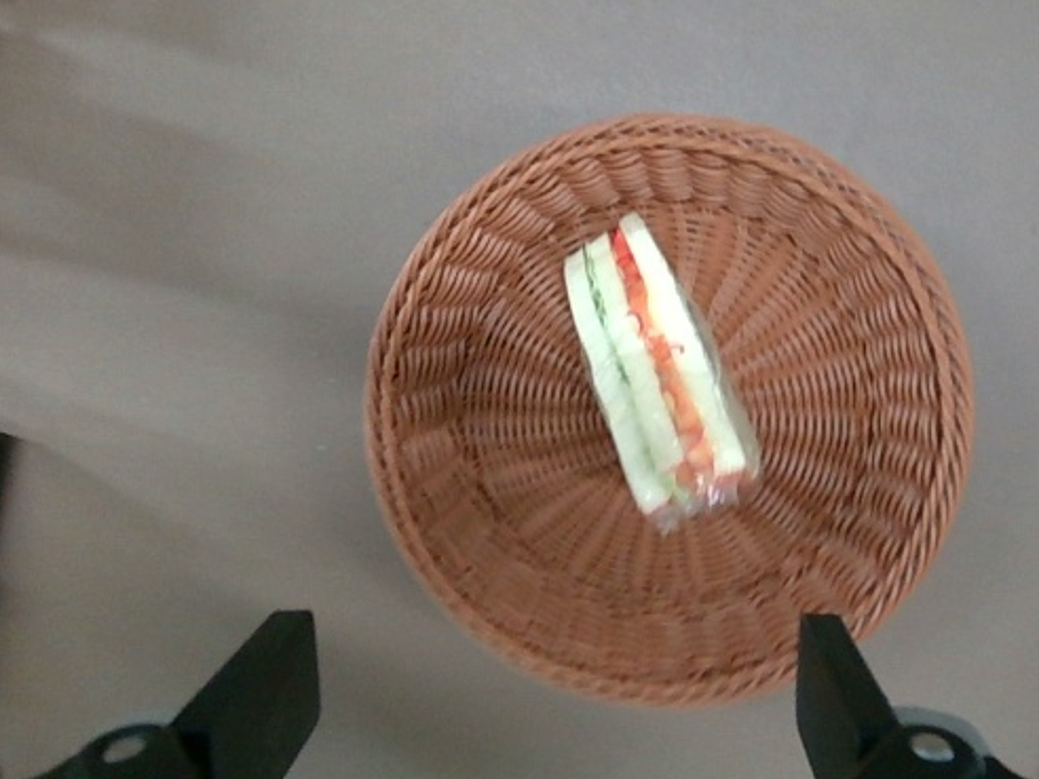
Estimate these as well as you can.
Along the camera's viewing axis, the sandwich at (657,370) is 13.6in out.
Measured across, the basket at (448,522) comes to 11.4in.
